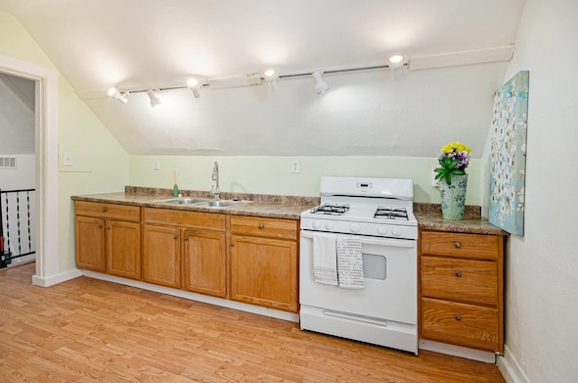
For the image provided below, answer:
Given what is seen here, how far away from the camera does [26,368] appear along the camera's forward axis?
6.07 ft

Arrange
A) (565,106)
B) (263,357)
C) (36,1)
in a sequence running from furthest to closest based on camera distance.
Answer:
1. (36,1)
2. (263,357)
3. (565,106)

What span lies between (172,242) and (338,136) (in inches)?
66.9

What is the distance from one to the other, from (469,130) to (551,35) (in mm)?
931

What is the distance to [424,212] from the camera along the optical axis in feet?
8.34

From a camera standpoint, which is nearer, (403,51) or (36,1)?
(403,51)

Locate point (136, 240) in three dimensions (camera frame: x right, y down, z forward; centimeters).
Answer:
(-142, 46, 297)

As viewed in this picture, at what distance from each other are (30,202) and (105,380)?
13.4ft

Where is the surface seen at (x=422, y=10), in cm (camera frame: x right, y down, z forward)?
(76, -104, 184)

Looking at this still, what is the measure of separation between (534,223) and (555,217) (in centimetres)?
21

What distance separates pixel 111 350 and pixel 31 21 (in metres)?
2.75

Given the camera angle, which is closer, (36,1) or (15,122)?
(36,1)

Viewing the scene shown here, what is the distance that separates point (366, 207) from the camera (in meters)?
2.60

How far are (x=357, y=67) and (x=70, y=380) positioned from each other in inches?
101

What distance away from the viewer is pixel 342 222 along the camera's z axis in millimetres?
2152

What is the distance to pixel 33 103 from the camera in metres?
3.67

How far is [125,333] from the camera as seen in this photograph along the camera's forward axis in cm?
225

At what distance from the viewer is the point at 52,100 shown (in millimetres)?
3037

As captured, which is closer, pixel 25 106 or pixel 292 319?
pixel 292 319

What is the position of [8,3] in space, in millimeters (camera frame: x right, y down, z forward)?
(-2218, -1483, 2549)

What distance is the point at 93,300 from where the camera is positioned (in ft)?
9.16

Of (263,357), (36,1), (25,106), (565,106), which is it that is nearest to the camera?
(565,106)

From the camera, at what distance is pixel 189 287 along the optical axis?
9.04 feet
